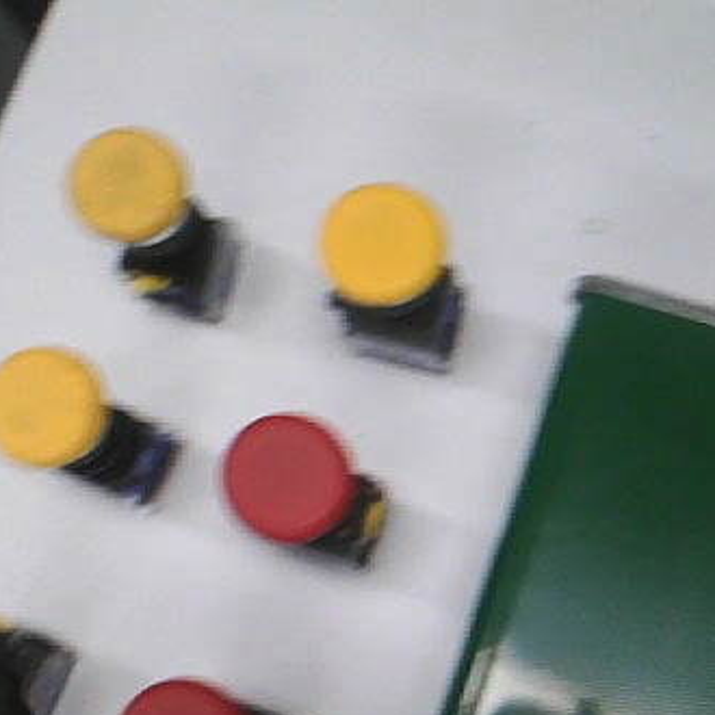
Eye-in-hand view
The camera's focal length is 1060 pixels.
How much jaw opening does the yellow button seen at (384, 243) require? A rough figure will do. Write numbers in words.
Answer:
Thirty-six millimetres
